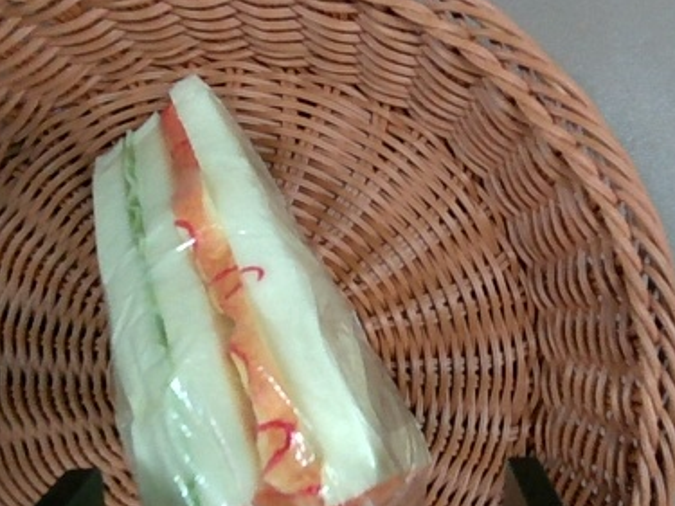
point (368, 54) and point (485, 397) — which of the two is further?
point (485, 397)

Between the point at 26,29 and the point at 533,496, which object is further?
the point at 26,29

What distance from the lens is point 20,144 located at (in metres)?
0.26

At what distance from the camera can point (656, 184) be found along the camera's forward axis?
251 millimetres

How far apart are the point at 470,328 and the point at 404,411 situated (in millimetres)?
61

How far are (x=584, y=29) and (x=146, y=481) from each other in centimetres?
20.6

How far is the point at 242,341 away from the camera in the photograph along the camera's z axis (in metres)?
0.15

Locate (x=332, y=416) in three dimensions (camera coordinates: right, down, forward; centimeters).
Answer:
(-0.1, 3.4, 14.6)

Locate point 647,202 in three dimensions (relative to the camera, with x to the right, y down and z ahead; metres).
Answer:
(0.090, -0.015, 0.195)

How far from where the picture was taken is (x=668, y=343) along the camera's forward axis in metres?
0.20

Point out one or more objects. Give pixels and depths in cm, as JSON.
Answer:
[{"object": "sandwich", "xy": [238, 368], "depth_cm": 15.2}]

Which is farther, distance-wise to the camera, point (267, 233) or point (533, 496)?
point (267, 233)

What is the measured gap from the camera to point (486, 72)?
0.20 m

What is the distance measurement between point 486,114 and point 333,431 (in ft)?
0.38

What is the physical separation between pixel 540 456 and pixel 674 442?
5.8 centimetres

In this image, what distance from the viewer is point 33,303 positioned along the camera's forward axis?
25.9 centimetres

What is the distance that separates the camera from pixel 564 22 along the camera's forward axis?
0.806ft

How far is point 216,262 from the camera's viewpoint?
169mm
